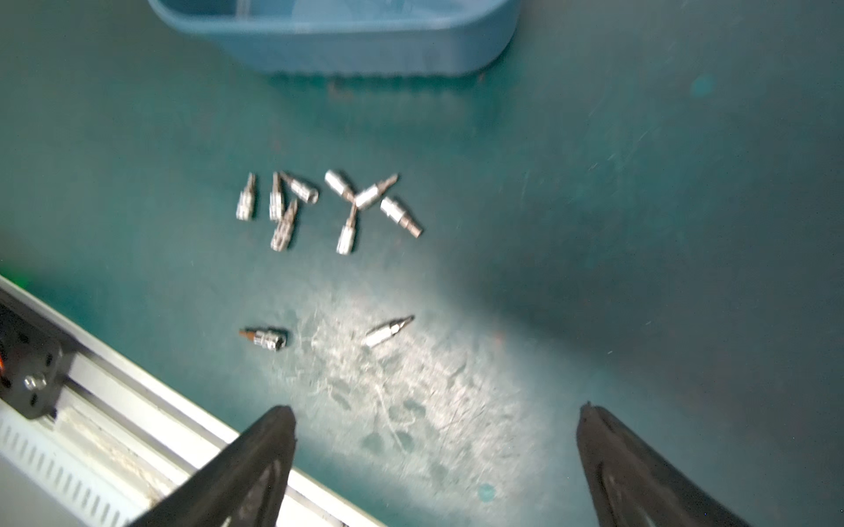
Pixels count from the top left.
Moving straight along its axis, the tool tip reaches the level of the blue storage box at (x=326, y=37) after 15.1 centimetres.
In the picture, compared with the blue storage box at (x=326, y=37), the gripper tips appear lower.
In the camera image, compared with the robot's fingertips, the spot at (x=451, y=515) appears lower.
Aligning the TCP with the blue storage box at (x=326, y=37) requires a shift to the left.
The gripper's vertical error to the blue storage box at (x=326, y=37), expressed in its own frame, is 12.0 centimetres up.
